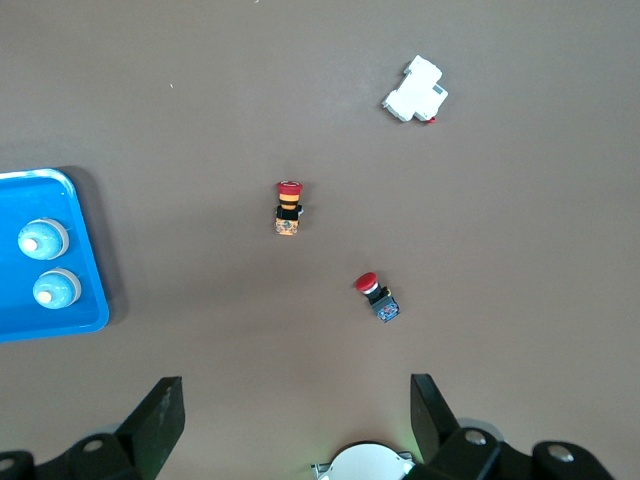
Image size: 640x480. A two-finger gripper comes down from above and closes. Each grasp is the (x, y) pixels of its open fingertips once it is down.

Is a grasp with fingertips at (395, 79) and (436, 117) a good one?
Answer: Yes

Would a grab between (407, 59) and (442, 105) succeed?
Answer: Yes

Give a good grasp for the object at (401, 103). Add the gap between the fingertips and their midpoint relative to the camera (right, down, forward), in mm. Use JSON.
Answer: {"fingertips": [[393, 79], [439, 114]], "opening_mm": 83, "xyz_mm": [135, -207, 551]}

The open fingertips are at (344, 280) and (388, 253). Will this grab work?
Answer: No

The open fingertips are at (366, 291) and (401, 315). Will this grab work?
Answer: No

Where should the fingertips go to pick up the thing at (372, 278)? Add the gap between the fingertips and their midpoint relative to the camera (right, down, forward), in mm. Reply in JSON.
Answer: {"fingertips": [[363, 304], [392, 284]], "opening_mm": 58, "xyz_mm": [91, 86, 632]}

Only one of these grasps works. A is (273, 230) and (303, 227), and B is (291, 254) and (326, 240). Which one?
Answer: A

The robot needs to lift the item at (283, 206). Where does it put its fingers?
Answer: [[271, 206], [309, 208]]

